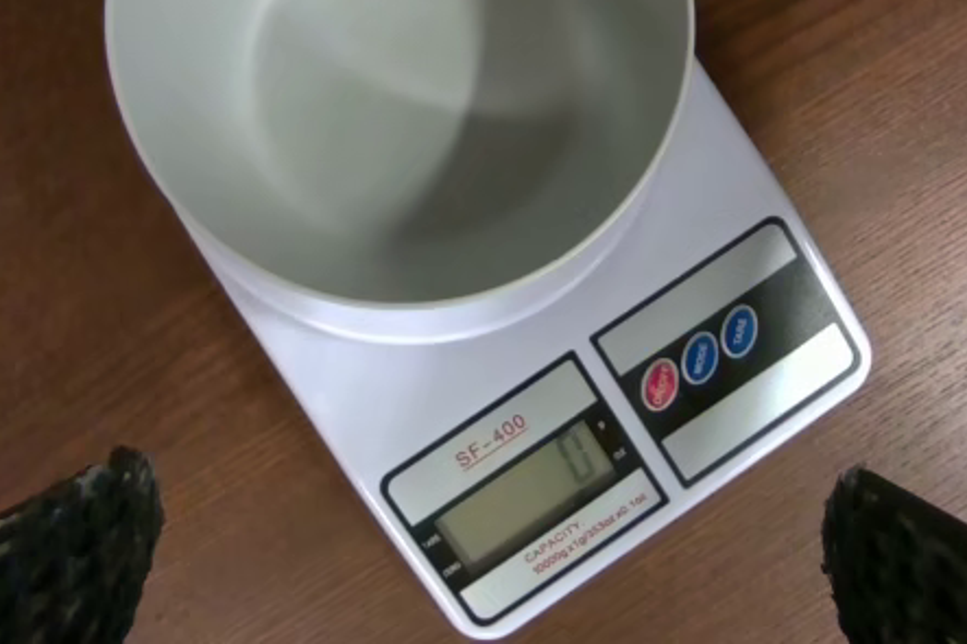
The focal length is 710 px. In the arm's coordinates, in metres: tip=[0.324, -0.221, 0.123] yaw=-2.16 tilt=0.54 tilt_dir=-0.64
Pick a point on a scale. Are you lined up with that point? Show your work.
Scale: at (531, 439)
Spot straight below the gripper: (489, 400)
Gap right in the picture ≈ 0.013 m
Gap up in the picture ≈ -0.012 m
Picture right, in the arm's axes = (cos(yaw), sin(yaw)) = (cos(-2.16), sin(-2.16)) = (-0.556, -0.831)
Picture up, in the arm's axes = (-sin(yaw), cos(yaw)) = (0.831, -0.556)
Move = gap right × picture right + gap up × picture up = 0.013 × (-0.556, -0.831) + (-0.012) × (0.831, -0.556) = (-0.017, -0.004) m
Target = tip + move = (0.324, -0.221) + (-0.017, -0.004) = (0.307, -0.225) m
Length of the move = √((-0.017)² + (-0.004)²) = 0.017 m
Lined up (within 0.02 m)? 0.017 < 0.02, so yes
